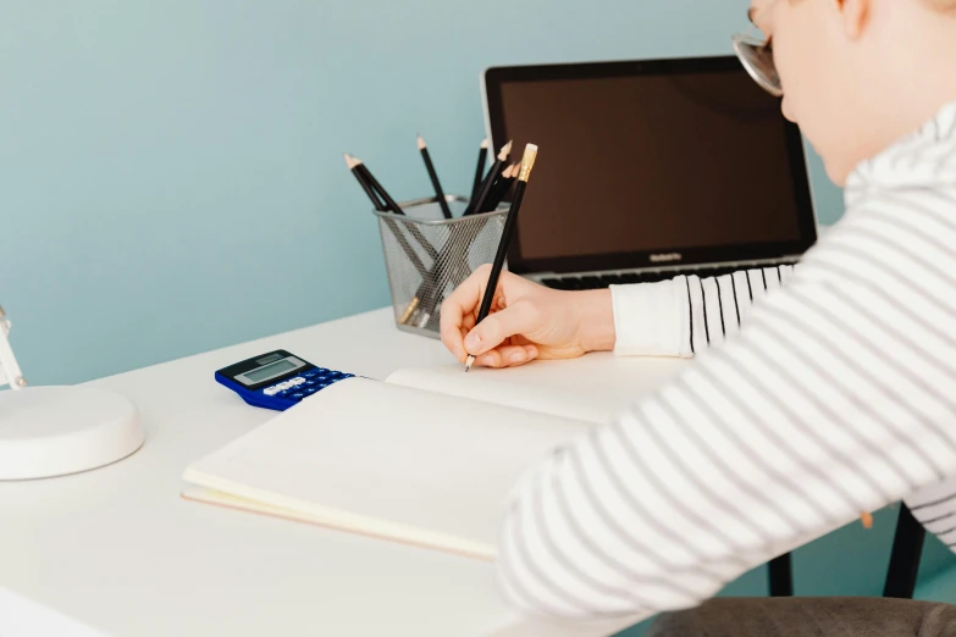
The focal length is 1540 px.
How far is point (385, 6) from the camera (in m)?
1.417
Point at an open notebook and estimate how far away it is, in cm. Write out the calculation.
Position in the image: (418, 447)
Endpoints: (187, 498), (678, 366)
Size in pixels = √((678 − 187)² + (498 − 366)²) = 508 px
Real size ≈ 32.3 cm
Distance from the camera = focal length × real size / size in pixels = 1540 × 32.3 / 508 = 97.9 cm
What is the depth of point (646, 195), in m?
1.421
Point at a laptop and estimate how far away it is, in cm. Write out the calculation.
Position in the image: (651, 170)
Endpoints: (492, 143), (810, 194)
Size in pixels = √((810 − 492)² + (194 − 143)²) = 322 px
Real size ≈ 29.8 cm
Distance from the camera = focal length × real size / size in pixels = 1540 × 29.8 / 322 = 142.5 cm
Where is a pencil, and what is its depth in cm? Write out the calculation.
Position in the image: (504, 237)
Endpoints: (465, 371), (534, 144)
Size in pixels = √((534 − 465)² + (371 − 144)²) = 237 px
Real size ≈ 18.1 cm
Distance from the camera = focal length × real size / size in pixels = 1540 × 18.1 / 237 = 117.6 cm
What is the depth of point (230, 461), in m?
0.966
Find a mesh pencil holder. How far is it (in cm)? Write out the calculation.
Position in the image: (434, 256)
Endpoints: (396, 323), (467, 200)
Size in pixels = √((467 − 396)² + (323 − 200)²) = 142 px
Real size ≈ 11.8 cm
Distance from the camera = focal length × real size / size in pixels = 1540 × 11.8 / 142 = 128.0 cm
